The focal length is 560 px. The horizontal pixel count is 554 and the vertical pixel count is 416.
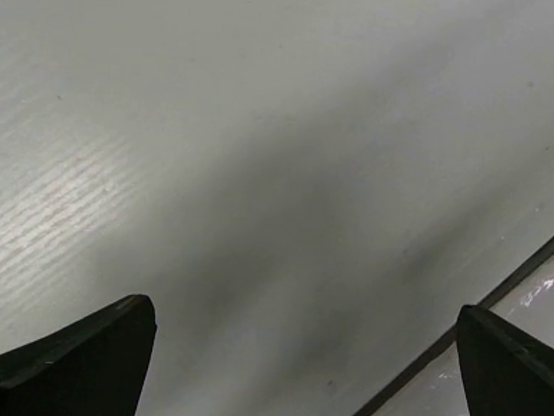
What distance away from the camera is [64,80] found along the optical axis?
0.663 feet

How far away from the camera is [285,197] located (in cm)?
21.6

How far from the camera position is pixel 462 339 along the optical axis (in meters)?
0.14

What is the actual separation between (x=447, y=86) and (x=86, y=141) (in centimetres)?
14.1

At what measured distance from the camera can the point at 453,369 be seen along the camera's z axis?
0.747 ft

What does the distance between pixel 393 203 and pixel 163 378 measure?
112mm

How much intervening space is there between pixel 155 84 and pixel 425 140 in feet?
0.35

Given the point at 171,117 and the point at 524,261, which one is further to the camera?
the point at 524,261

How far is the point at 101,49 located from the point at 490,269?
0.573ft

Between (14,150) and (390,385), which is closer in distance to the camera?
(14,150)

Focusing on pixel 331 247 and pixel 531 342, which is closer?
pixel 531 342

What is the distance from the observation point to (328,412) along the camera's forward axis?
0.719 ft

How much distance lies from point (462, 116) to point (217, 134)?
10.1 cm

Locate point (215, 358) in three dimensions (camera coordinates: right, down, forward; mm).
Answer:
(-23, 57, 211)

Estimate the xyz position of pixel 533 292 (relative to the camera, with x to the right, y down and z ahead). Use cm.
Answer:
(11.2, 3.7, 23.4)

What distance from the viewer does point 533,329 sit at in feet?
0.77

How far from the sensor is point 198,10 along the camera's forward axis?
211 mm

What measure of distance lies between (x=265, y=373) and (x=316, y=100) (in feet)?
0.35

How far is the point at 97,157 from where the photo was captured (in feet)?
0.67

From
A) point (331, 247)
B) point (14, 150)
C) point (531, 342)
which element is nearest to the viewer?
point (531, 342)

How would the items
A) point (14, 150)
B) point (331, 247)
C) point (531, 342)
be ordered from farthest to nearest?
point (331, 247) → point (14, 150) → point (531, 342)

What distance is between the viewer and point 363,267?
0.22 meters

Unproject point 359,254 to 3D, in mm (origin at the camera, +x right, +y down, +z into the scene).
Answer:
(33, 19, 221)
